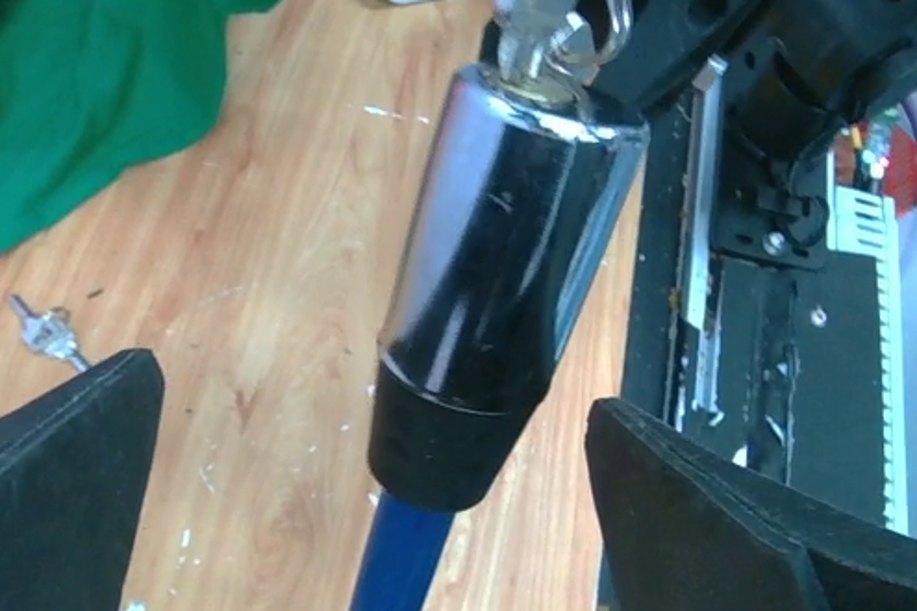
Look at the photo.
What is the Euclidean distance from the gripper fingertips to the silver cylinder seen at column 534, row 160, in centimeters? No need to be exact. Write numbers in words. Seven centimetres
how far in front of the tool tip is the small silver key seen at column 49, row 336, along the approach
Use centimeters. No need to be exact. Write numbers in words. Nineteen centimetres
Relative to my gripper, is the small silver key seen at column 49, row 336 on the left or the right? Left
